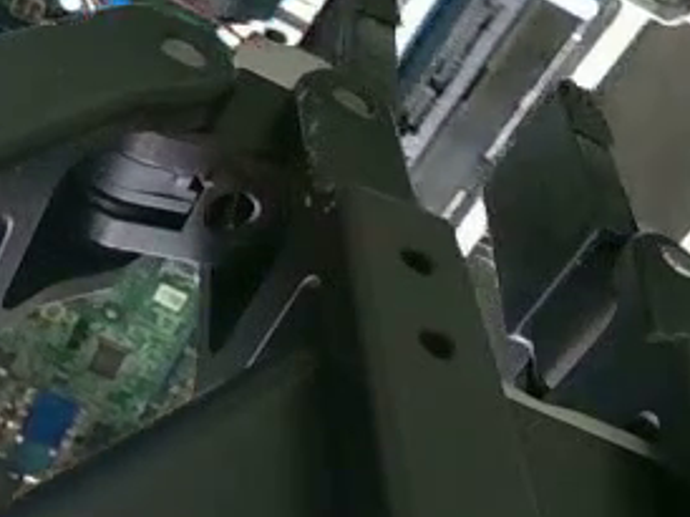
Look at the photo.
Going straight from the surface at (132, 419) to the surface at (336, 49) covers 39.6 centimetres.
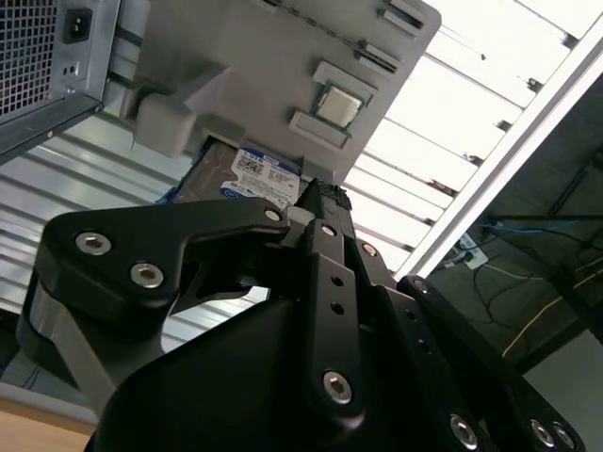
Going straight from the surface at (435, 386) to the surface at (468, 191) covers 35.0 centimetres.
